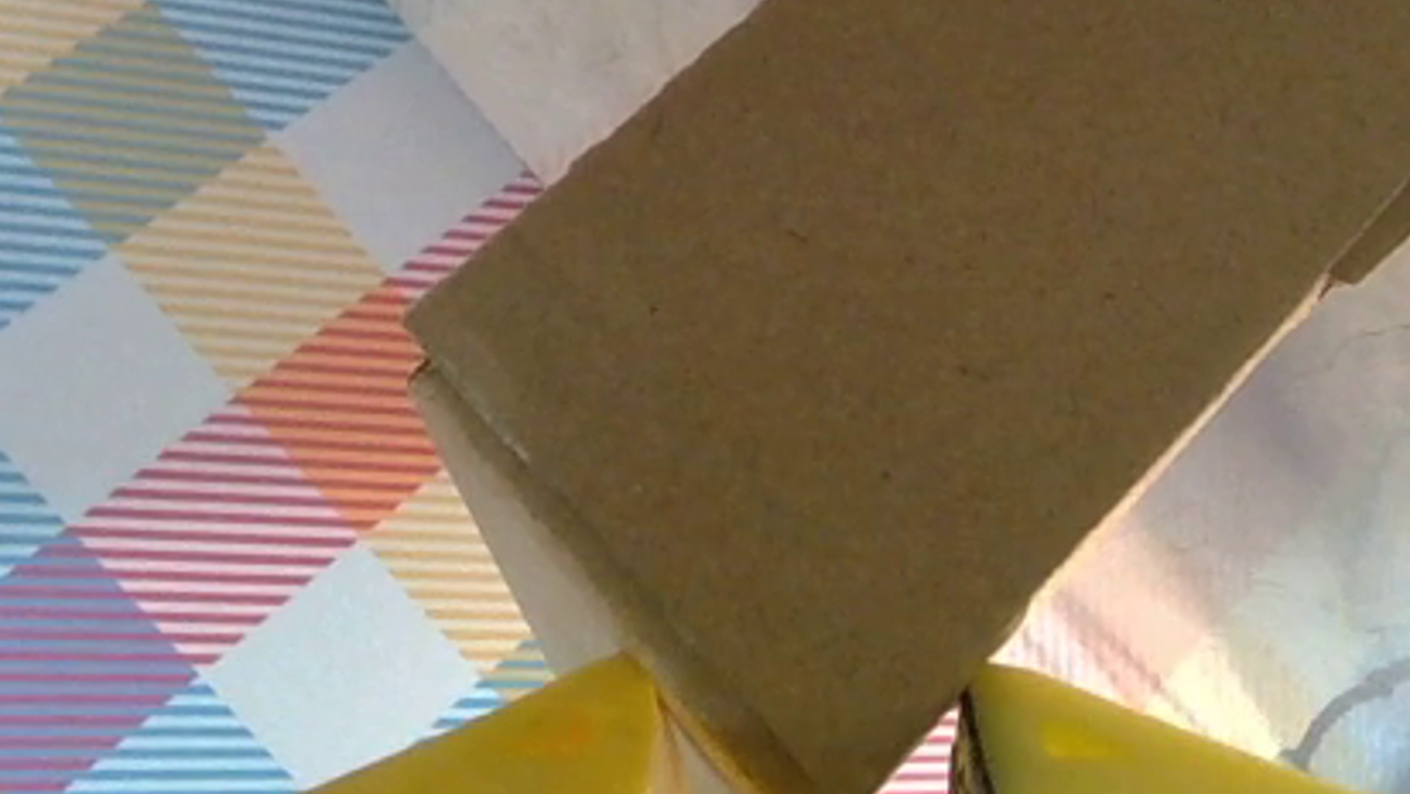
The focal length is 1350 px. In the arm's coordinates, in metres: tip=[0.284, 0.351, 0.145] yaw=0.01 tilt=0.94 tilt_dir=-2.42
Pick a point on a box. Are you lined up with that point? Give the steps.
Box: pixel (1161, 53)
Going straight down, the gripper lands at: (823, 734)
Offset right in the image ≈ -0.015 m (measured parallel to the ground, though from here the point appears right of the landing spot)
Offset up in the image ≈ 0.019 m
Image right, in the arm's axes = (cos(yaw), sin(yaw)) = (cos(0.01), sin(0.01)) = (1.000, 0.010)
Image up, in the arm's axes = (-sin(yaw), cos(yaw)) = (-0.010, 1.000)
Move = offset right * image right + offset up * image up = -0.015 * (1.000, 0.010) + 0.019 * (-0.010, 1.000) = (-0.015, 0.019) m
Goal = tip + move = (0.284, 0.351) + (-0.015, 0.019) = (0.269, 0.370) m
Length of the move = sqrt((-0.015)^2 + 0.019^2) = 0.024 m
Lined up (within 0.02 m)? 0.024 >= 0.02, so no
